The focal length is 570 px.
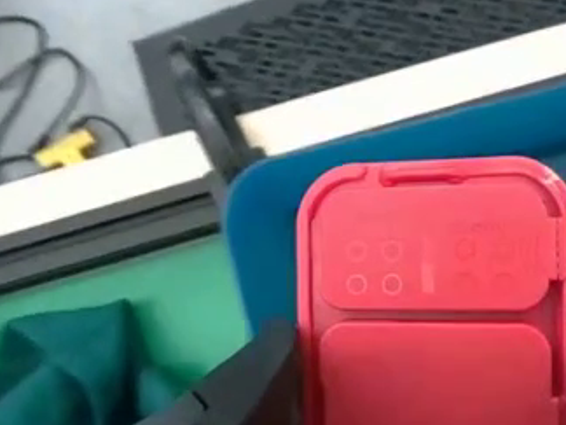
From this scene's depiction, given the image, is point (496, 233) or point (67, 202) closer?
point (496, 233)

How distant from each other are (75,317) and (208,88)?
10.2 centimetres

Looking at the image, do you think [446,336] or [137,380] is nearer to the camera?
[446,336]

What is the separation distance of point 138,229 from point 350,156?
10.0cm

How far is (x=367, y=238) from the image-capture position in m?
0.09

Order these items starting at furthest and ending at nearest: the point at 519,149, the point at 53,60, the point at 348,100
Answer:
1. the point at 53,60
2. the point at 348,100
3. the point at 519,149

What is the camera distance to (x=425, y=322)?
88 millimetres

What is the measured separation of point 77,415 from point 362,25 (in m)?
0.44

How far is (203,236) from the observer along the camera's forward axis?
239mm

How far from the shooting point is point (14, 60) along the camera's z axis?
1.31 meters

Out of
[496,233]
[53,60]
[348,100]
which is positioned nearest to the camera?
[496,233]

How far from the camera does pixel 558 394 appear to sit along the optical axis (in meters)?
0.08

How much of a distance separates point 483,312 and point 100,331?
0.17m

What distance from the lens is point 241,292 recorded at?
0.17 metres

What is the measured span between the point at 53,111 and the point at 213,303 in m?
1.15

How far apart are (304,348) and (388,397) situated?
0.054 ft

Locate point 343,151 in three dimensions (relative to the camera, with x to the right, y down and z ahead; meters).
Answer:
(0.019, -0.019, 0.175)

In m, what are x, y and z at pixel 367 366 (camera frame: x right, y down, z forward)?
(0.014, 0.025, 0.089)

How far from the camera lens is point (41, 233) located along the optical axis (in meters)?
0.24

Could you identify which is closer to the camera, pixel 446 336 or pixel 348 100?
pixel 446 336

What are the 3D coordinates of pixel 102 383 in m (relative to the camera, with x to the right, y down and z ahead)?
(-0.064, 0.062, 0.211)

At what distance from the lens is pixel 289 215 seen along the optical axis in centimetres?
19.8

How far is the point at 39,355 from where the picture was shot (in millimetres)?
229
